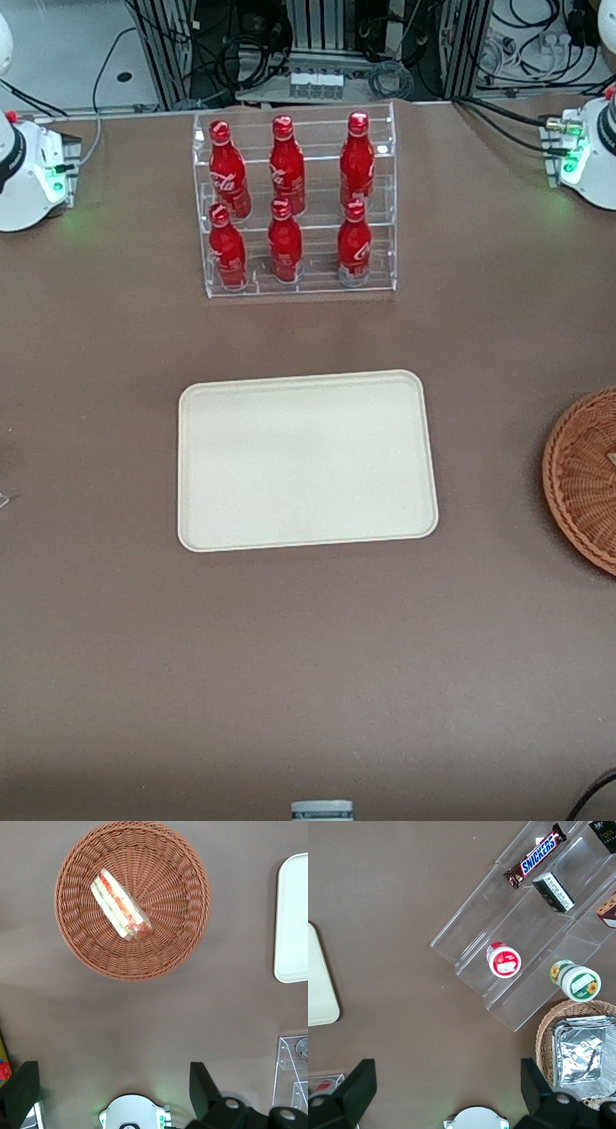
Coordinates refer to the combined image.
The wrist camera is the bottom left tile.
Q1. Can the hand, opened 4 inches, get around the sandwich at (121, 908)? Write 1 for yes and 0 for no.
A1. 1

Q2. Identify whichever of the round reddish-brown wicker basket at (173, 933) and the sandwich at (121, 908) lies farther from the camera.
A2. The round reddish-brown wicker basket

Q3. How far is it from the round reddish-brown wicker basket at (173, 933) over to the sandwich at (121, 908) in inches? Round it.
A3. 6 inches

